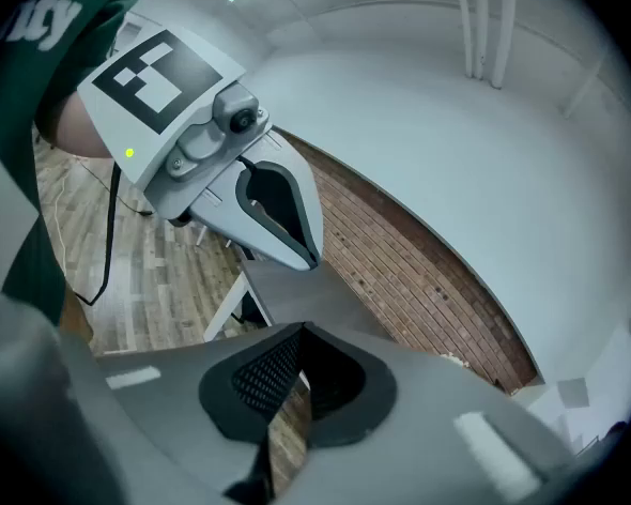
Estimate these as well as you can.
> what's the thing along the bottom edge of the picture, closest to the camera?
it's a grey gripper with black-lined jaws.
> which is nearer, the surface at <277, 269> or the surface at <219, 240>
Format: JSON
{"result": "surface at <277, 269>"}
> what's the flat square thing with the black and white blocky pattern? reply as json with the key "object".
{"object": "fiducial marker"}
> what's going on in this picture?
it's a fisheye view from a gripper in a room with a wood-look floor and white and brick walls, with a second gripper and part of a person in green clothing on the left.
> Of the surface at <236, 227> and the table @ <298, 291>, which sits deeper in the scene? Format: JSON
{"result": "table @ <298, 291>"}
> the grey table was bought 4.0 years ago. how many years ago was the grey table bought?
the grey table was bought 4.0 years ago.
